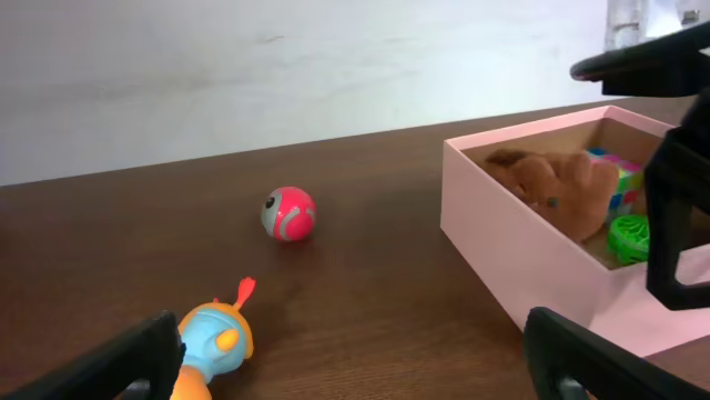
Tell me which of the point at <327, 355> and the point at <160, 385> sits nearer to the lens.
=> point at <160, 385>
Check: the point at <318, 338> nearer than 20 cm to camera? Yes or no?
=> No.
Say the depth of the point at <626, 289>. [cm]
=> 19.5
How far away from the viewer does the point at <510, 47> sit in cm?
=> 57.8
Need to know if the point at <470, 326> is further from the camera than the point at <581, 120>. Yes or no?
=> No.
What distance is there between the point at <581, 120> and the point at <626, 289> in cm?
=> 23.5
